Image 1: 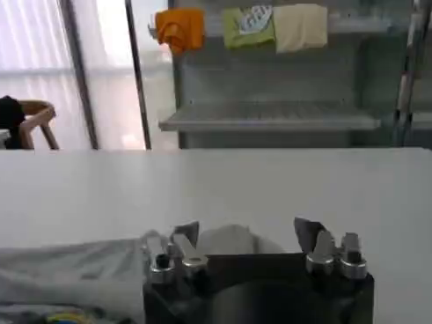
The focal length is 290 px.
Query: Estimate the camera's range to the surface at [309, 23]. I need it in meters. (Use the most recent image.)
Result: 1.024 m
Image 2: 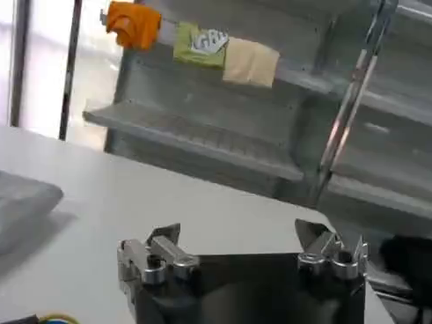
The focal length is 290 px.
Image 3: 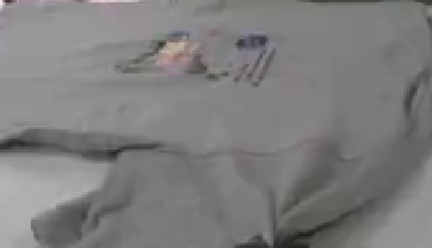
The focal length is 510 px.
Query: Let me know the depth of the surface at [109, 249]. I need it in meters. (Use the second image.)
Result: 0.342 m
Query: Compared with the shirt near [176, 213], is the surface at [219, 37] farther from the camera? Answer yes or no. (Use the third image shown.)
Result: yes
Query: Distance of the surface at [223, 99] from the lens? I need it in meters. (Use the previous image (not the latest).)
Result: 1.466 m
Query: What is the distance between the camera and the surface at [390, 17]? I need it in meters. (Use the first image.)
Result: 1.014 m
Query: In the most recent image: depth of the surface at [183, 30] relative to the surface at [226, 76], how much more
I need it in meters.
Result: 0.142 m
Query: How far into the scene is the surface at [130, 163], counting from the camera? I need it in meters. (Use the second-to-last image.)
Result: 0.617 m
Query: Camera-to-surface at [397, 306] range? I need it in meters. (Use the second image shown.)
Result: 1.206 m
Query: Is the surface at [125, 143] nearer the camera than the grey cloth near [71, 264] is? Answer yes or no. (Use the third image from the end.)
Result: no
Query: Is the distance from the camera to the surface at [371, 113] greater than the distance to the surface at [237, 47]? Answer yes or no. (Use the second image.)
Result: yes
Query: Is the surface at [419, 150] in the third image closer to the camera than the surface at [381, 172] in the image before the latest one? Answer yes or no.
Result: yes
